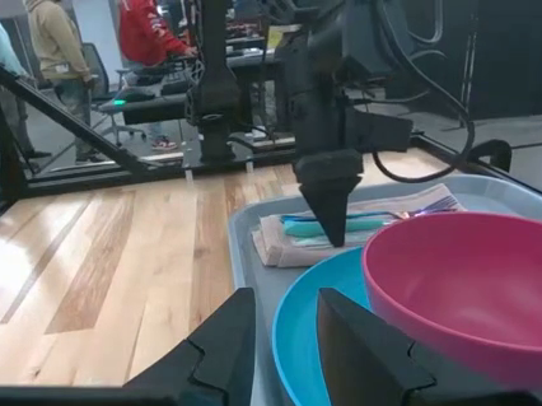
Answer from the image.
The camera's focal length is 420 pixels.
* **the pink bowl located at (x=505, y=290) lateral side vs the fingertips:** Right.
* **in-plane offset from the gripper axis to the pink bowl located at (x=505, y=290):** 17.8 cm to the right, 8.8 cm down.
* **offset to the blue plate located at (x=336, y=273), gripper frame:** 6.8 cm to the right, 10.4 cm down, 22.9 cm forward.
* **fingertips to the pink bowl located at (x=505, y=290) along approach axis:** 16.8 cm.
